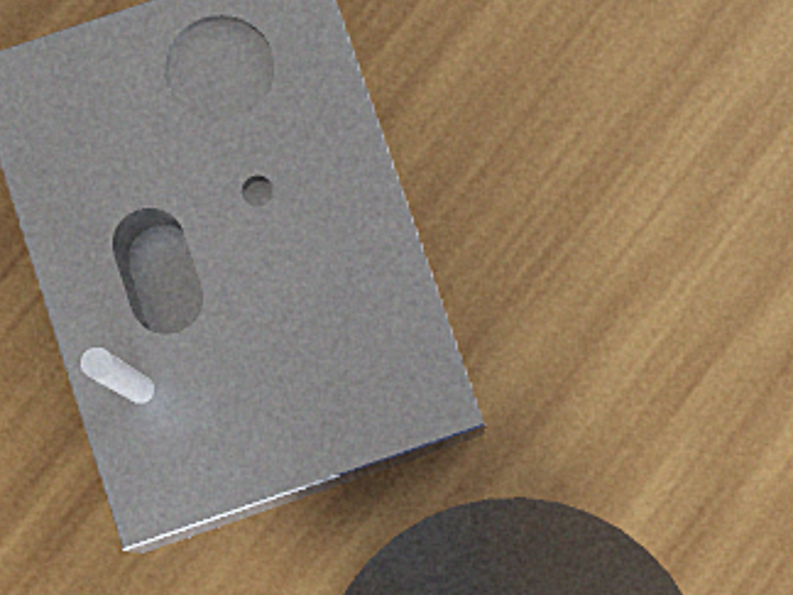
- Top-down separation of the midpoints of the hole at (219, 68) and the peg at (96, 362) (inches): 3.1
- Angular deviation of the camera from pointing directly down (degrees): 10
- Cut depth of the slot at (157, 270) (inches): 0.8
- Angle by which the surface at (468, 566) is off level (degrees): 65
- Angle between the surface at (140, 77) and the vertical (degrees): 90
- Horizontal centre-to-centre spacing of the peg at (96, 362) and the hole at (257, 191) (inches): 2.1
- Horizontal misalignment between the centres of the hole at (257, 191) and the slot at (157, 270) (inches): 1.2
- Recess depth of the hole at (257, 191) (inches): 0.2
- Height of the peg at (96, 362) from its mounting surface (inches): 1.9
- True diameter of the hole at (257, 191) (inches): 0.3
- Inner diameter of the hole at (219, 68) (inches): 1.0
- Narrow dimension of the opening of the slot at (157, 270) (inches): 0.7
